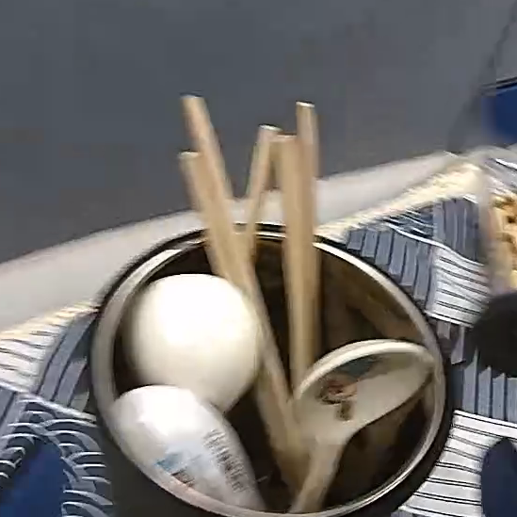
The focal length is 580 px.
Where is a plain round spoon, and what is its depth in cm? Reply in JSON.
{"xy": [191, 336], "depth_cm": 16.6}
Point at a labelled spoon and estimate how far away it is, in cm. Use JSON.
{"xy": [186, 444], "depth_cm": 15.8}
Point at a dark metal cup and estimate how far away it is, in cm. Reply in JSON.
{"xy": [271, 430], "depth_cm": 18.4}
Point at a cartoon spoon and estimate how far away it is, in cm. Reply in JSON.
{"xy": [354, 402], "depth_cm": 17.3}
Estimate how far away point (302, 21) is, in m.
0.334
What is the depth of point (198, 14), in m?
0.297
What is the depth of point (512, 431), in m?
0.342
